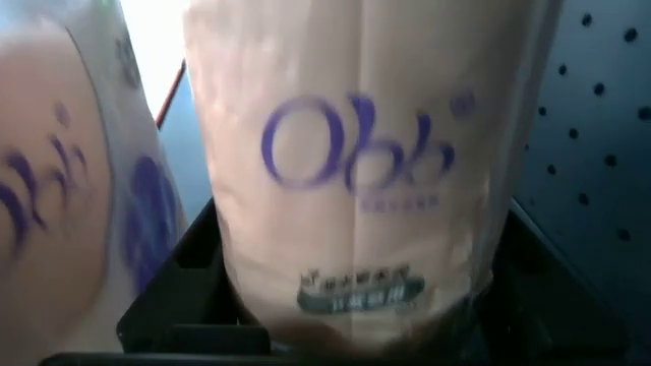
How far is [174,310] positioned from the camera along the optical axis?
73 mm

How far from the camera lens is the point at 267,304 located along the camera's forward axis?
0.251 ft

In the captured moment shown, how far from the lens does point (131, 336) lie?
68 mm

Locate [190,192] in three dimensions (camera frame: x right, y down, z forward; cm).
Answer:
(-11.7, 0.8, 29.8)

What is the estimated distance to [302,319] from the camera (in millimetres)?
76

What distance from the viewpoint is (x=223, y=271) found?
0.083 metres

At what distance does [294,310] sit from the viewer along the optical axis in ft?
0.245

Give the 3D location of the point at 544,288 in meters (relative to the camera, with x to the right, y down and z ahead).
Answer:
(0.050, 0.024, 0.075)

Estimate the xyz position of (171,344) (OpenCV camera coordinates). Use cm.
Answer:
(-2.9, 3.1, 6.4)

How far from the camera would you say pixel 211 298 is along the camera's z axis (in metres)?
0.077

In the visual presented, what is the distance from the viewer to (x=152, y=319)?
0.234 feet

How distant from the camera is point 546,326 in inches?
2.67
